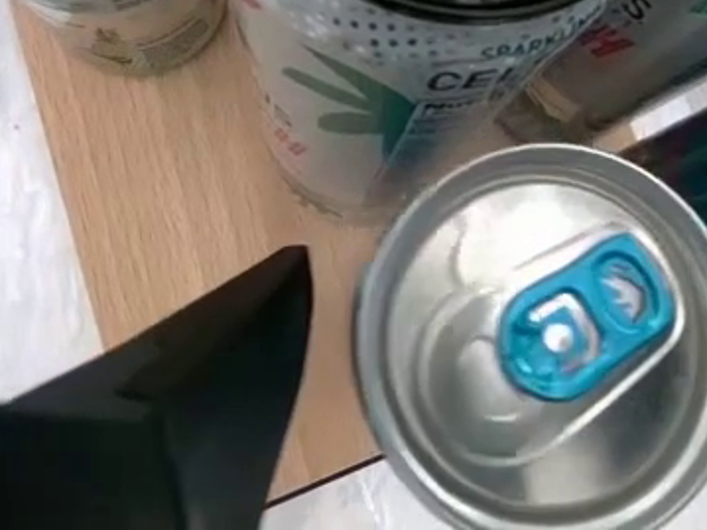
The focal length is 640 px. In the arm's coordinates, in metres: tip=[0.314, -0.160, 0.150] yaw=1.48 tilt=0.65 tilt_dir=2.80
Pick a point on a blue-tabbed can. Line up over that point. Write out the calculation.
Blue-tabbed can: pixel (546, 337)
Where the gripper would land: (492, 282)
Gap right in the image ≈ -0.001 m
Gap up in the image ≈ -0.009 m
Image right, in the arm's axes = (cos(yaw), sin(yaw)) = (cos(1.48), sin(1.48)) = (0.091, 0.996)
Image up, in the arm's axes = (-sin(yaw), cos(yaw)) = (-0.996, 0.091)
Move = gap right * image right + gap up * image up = -0.001 * (0.091, 0.996) + (-0.009) * (-0.996, 0.091) = (0.009, -0.002) m
New position = tip + move = (0.314, -0.160) + (0.009, -0.002) = (0.323, -0.162) m
Distance to move = sqrt(0.009^2 + (-0.002)^2) = 0.009 m
Lined up to begin with (within 0.02 m)? 0.009 < 0.02, so yes
